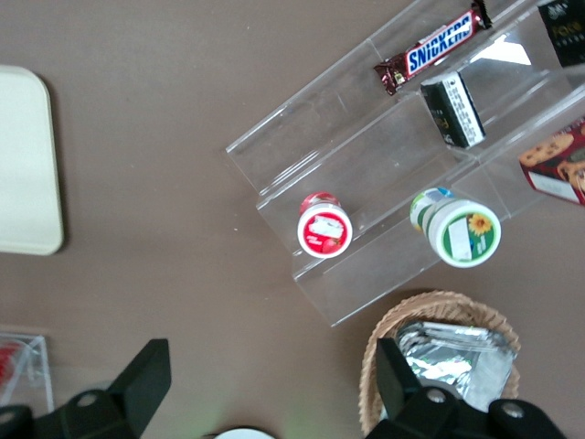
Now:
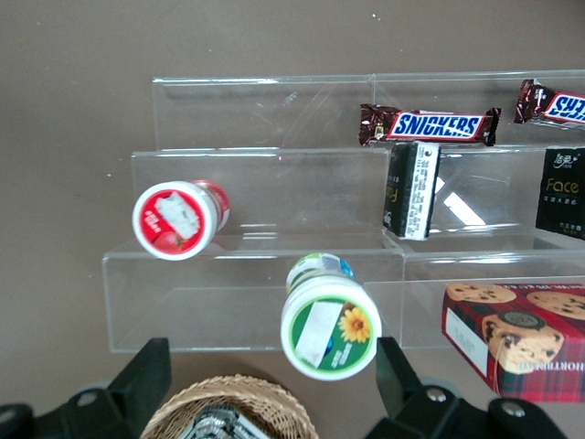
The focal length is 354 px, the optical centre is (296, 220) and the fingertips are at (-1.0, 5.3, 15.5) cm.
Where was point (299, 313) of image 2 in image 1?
[443, 238]
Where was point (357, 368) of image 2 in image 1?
[495, 245]
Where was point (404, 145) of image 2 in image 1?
[431, 86]
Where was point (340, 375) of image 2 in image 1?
[487, 255]
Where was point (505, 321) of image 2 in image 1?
[573, 162]
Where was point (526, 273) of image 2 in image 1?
[574, 112]
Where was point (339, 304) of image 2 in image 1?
[462, 218]
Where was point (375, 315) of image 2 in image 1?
[486, 210]
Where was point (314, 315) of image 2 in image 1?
[453, 233]
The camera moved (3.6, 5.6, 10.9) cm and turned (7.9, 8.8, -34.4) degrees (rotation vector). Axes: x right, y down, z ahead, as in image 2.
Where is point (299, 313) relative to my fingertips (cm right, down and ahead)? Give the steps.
In image 1: (443, 238)
Lens distortion: small
With the camera's turn undone = (443, 238) rotated by (-7.9, -8.8, 34.4) degrees = (340, 347)
Parallax in x = 340 - 299 = 41 px
Pixels from centre = 340 - 296 = 44 px
Depth = (focal length × move right - pixels from centre × move ahead) / parallax = (354 × 3.6 - 44 × 10.9) / 41 = (1274.4 - 479.6) / 41 = 794.8 / 41 = 19.4 cm
Right of the camera = (x - centre x) × depth / focal length = (299 - 296) × 19.4 / 354 = 0.2 cm
Down from the camera = (y - centre y) × depth / focal length = (313 - 220) × 19.4 / 354 = 5.1 cm
Offset = (right, down, depth) - fingertips = (0.2, 5.1, 19.4) - (-1.0, 5.3, 15.5) = (1.2, -0.2, 3.9) cm
Between the fingers? no
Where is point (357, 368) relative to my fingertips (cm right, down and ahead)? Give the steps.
In image 1: (495, 245)
Lens distortion: small
With the camera's turn undone = (495, 245) rotated by (-7.9, -8.8, 34.4) degrees = (377, 380)
Parallax in x = 377 - 357 = 20 px
Pixels from centre = 377 - 296 = 81 px
Depth = (focal length × move right - pixels from centre × move ahead) / parallax = (354 × 3.6 - 81 × 10.9) / 20 = (1274.4 - 882.9) / 20 = 391.5 / 20 = 19.6 cm
Right of the camera = (x - centre x) × depth / focal length = (357 - 296) × 19.6 / 354 = 3.4 cm
Down from the camera = (y - centre y) × depth / focal length = (368 - 220) × 19.6 / 354 = 8.2 cm
Offset = (right, down, depth) - fingertips = (3.4, 8.2, 19.6) - (-1.0, 5.3, 15.5) = (4.4, 2.9, 4.1) cm
Between the fingers? no
